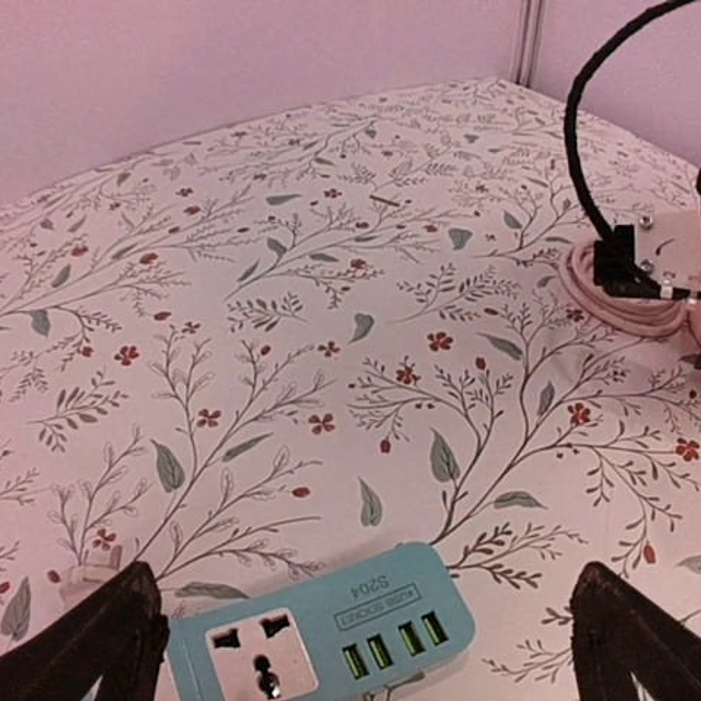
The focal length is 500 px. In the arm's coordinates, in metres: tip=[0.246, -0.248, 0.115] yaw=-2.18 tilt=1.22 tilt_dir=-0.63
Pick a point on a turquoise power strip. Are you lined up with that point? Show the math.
Turquoise power strip: at (338, 636)
Where the gripper would land if it went straight down: (357, 661)
Gap right in the picture ≈ -0.007 m
Gap up in the picture ≈ 0.010 m
Picture right, in the arm's axes = (cos(yaw), sin(yaw)) = (cos(-2.18), sin(-2.18)) = (-0.572, -0.820)
Picture up, in the arm's axes = (-sin(yaw), cos(yaw)) = (0.820, -0.572)
Move = gap right · picture right + gap up · picture up = -0.007 · (-0.572, -0.820) + 0.010 · (0.820, -0.572) = (0.012, 0.000) m
New position = tip + move = (0.246, -0.248) + (0.012, 0.000) = (0.258, -0.248) m
Length of the move = √(0.012² + 0.000²) = 0.012 m
Lined up (within 0.02 m)? 0.012 < 0.02, so yes
